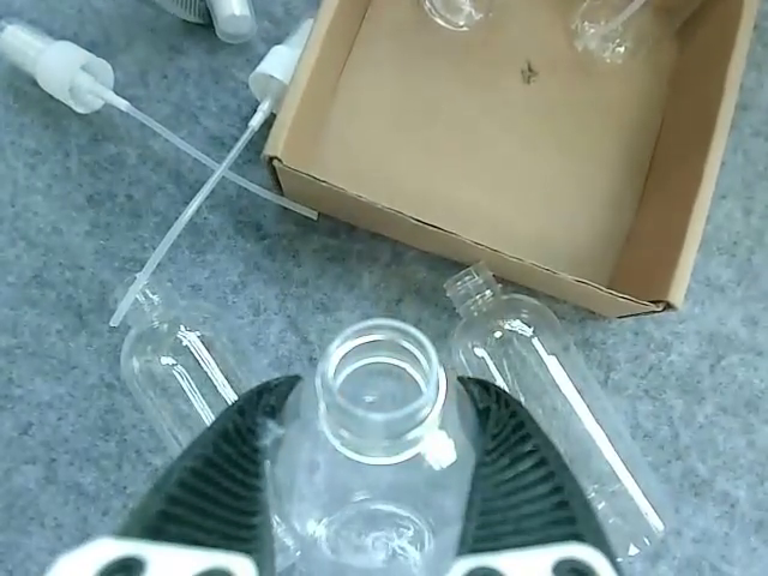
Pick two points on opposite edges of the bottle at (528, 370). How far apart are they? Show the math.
Actual size ≈ 13.1 cm
Endpoints: (450, 279), (664, 528)
Size in pixels = √((664 − 450)² + (528 − 279)²) = 328 px
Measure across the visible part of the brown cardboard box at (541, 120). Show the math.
Actual size ≈ 15.4 cm
Endpoints: (302, 58), (718, 167)
Size in pixels = √((718 − 302)² + (167 − 58)²) = 430 px
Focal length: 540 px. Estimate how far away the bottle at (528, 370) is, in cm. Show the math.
Depth = focal length × actual size / size in pixels = 540 × 13.1 / 328 = 21.6 cm
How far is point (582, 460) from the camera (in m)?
0.218
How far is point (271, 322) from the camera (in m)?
0.217
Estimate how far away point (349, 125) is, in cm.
23.1
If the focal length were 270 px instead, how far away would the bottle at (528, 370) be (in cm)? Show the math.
Depth = focal length × actual size / size in pixels = 270 × 13.1 / 328 = 10.8 cm
